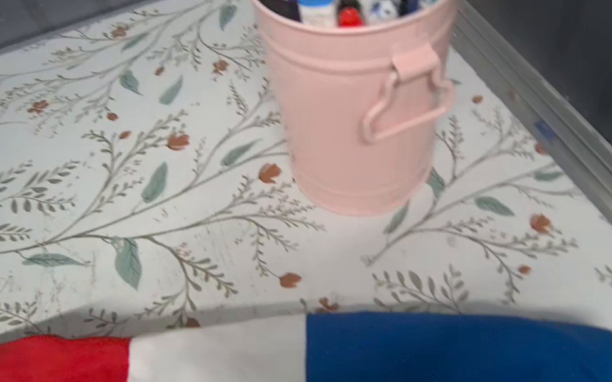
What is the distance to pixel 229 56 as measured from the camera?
36.7 centimetres

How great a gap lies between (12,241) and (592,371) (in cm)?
33.3

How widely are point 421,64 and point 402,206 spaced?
0.329 ft

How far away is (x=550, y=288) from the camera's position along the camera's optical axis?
210 millimetres

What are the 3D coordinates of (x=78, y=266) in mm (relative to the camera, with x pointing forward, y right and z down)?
(265, -136, 44)

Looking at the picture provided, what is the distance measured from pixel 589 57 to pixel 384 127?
20.8cm

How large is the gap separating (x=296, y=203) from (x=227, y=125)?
88 millimetres

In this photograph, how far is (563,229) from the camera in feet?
0.75

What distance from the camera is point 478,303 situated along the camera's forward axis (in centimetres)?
21.2

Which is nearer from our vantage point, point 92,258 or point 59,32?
point 92,258

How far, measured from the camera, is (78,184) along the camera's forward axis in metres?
0.31

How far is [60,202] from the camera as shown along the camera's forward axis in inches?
11.76

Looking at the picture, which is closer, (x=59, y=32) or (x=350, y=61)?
(x=350, y=61)

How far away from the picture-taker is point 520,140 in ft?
0.88

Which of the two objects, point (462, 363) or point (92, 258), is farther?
point (92, 258)

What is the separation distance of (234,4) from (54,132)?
7.28 inches

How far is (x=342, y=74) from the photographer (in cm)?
18.0

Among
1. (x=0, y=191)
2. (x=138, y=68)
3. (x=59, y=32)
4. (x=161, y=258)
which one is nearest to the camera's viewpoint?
(x=161, y=258)

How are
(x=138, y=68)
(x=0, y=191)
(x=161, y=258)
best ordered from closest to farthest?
1. (x=161, y=258)
2. (x=0, y=191)
3. (x=138, y=68)

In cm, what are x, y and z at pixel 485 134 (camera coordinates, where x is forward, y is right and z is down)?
(27.7, 12.0, -3.5)

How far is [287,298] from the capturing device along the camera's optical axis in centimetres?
23.2

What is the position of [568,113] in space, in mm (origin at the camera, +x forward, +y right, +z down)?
(301, 193, -52)

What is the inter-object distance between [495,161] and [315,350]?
160mm
